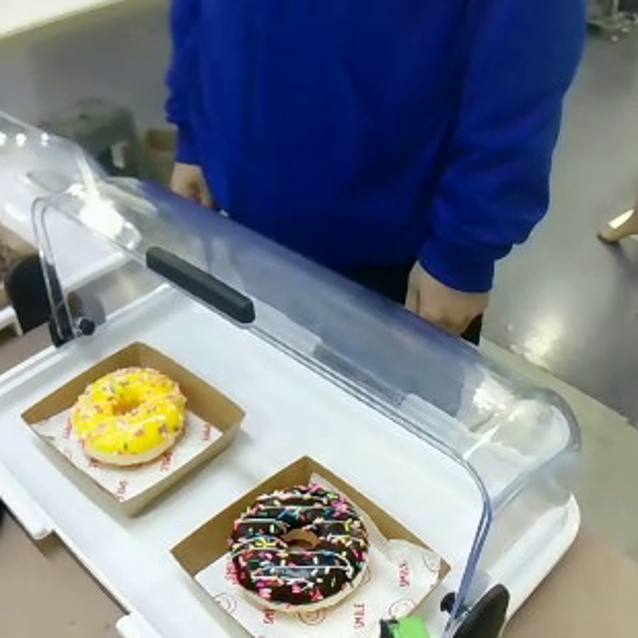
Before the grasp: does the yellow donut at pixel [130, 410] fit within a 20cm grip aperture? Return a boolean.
true

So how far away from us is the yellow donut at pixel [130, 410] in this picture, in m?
~0.599m

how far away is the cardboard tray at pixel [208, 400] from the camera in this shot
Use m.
~0.600m

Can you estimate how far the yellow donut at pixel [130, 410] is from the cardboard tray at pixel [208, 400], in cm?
~6.4cm

